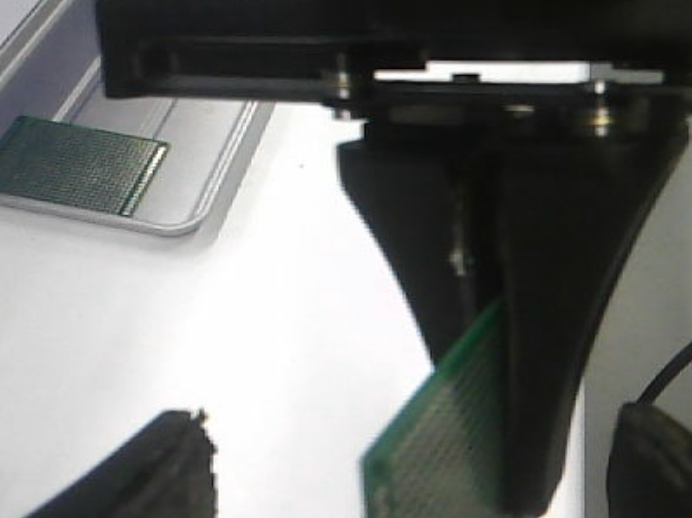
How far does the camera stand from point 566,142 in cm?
11.7

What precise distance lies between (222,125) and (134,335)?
14.1 cm

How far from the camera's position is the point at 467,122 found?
12.7 cm

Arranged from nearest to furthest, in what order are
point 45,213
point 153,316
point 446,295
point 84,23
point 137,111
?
point 446,295 < point 153,316 < point 45,213 < point 137,111 < point 84,23

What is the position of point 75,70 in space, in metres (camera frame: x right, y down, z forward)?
(-0.150, -0.105, 0.488)

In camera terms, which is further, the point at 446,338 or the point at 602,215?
the point at 446,338

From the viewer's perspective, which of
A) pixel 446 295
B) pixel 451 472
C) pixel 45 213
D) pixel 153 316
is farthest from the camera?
pixel 45 213

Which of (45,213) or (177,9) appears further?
(45,213)

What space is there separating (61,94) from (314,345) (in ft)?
0.700

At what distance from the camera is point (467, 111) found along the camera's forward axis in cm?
12.6

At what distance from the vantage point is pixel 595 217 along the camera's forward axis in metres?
0.120

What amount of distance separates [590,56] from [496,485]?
0.072 metres

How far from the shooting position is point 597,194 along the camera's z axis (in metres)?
0.118

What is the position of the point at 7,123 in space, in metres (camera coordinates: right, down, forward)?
(-0.173, -0.069, 0.454)

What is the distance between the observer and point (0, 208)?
417 millimetres

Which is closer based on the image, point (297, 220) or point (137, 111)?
point (297, 220)

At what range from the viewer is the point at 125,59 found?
0.526ft

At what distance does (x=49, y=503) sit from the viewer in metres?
0.088

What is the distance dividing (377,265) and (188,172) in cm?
11.1

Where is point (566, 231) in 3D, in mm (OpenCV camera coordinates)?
(32, -4, 123)

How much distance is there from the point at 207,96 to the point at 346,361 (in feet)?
0.723

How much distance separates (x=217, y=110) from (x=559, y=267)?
0.370m

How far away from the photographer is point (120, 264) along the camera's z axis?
39.8 cm
